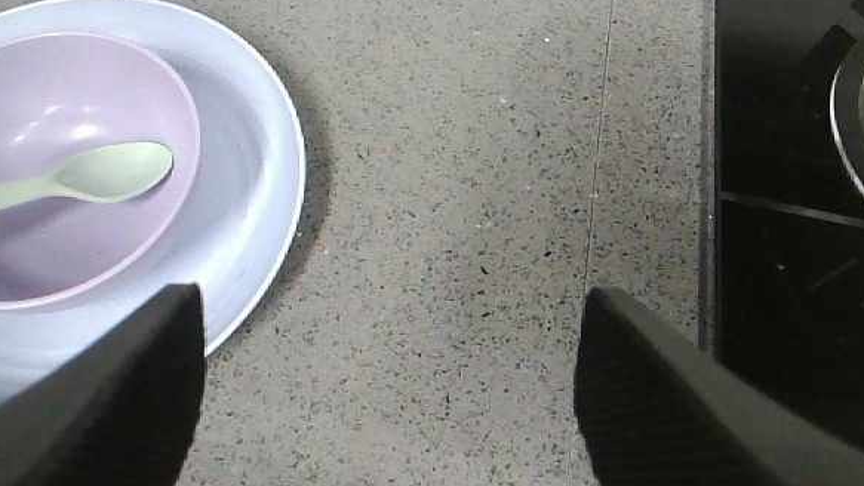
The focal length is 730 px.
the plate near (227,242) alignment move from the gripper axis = Left 78 millimeters, down 90 millimeters.
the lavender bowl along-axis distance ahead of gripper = 249 millimeters.
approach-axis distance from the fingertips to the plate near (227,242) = 203 millimeters.
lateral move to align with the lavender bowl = Left 173 millimeters.
